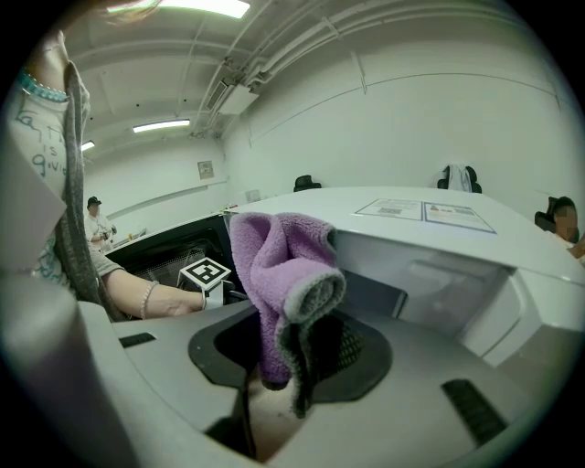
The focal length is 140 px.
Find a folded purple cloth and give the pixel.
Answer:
(274, 266)

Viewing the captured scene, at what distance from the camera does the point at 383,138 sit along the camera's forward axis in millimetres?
1198

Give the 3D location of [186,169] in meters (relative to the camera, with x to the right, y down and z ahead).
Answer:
(-3.207, -1.901, 3.351)

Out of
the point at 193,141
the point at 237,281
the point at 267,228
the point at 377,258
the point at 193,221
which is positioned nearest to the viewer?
the point at 377,258

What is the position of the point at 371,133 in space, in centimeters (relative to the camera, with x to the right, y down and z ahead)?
(90.3, -113.7, 126.5)

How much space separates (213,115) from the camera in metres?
2.51

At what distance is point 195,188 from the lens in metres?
3.65

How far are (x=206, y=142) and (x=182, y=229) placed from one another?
5.10 m

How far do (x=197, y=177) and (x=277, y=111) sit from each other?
316.4 cm

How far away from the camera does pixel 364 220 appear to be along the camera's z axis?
0.08 meters

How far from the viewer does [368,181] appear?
150.0 centimetres

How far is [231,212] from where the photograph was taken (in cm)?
23.6

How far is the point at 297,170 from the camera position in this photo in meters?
2.21

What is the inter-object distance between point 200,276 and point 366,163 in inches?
72.83

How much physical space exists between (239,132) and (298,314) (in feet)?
13.86

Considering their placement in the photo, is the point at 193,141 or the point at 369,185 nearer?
the point at 369,185

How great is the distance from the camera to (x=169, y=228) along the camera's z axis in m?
0.21

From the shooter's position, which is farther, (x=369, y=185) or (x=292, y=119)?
(x=292, y=119)
